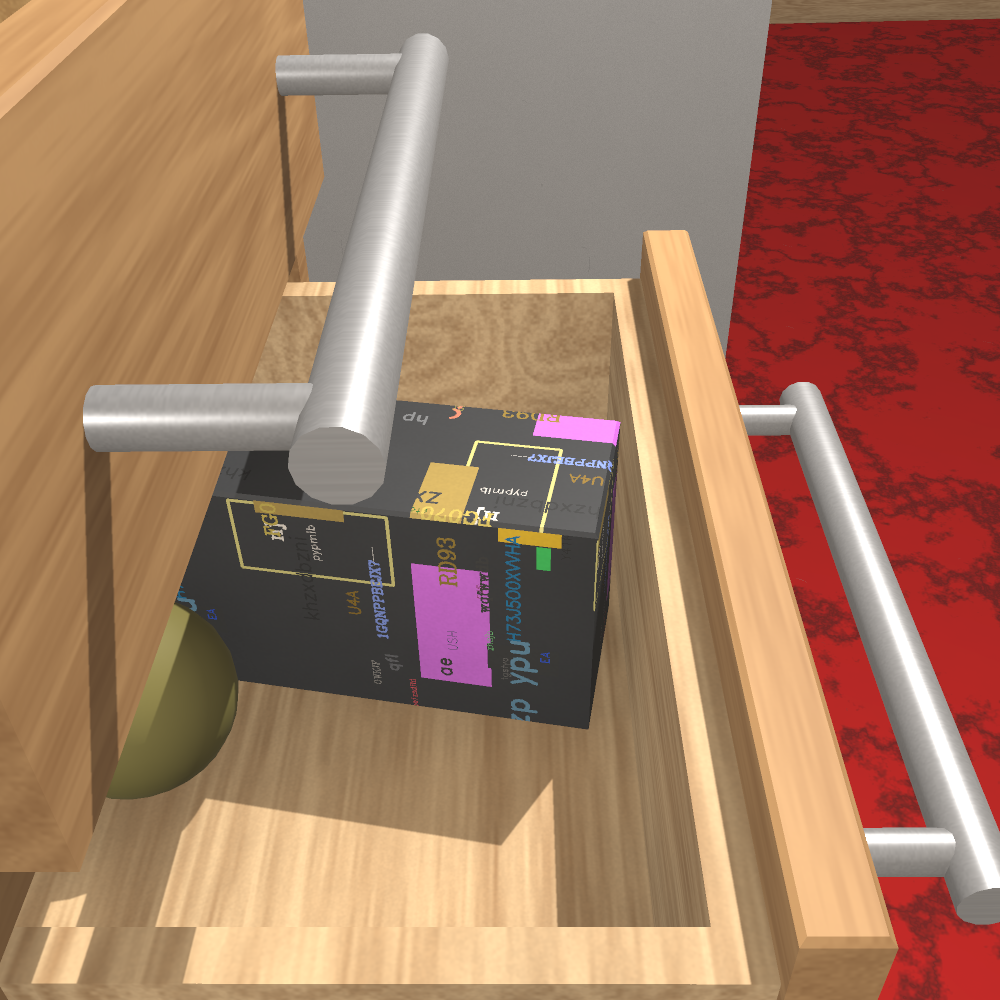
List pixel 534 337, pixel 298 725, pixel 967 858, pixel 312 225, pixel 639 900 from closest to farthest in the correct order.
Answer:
pixel 967 858 → pixel 639 900 → pixel 298 725 → pixel 534 337 → pixel 312 225

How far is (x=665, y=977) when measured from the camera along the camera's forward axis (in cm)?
14.2

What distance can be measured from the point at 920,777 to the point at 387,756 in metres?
0.11

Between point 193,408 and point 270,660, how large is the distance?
14.0 centimetres

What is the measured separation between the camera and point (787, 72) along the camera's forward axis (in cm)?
318.4

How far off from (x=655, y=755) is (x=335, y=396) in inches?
4.54

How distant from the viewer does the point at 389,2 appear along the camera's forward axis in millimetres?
641

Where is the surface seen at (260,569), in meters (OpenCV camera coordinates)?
(-0.052, 0.015, 0.236)

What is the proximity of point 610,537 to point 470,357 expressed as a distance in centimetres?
7.8

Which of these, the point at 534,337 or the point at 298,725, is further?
the point at 534,337

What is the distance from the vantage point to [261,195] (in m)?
0.21

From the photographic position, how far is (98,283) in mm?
129

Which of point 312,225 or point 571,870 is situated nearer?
point 571,870

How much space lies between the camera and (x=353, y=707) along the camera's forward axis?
25.6cm

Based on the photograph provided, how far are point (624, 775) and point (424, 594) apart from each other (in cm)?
6.0

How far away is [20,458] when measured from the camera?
10.9 cm

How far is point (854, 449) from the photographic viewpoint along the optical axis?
67.35 inches

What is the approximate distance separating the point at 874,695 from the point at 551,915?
1.20m

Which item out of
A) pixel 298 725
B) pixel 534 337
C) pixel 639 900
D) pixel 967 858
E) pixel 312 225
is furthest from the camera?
pixel 312 225

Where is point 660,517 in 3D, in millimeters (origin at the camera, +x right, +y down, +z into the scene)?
(32, 4, 216)

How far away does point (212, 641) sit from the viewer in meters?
0.23

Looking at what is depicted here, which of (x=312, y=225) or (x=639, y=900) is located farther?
(x=312, y=225)

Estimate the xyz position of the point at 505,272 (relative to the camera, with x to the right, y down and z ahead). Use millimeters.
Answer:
(4, -155, 737)
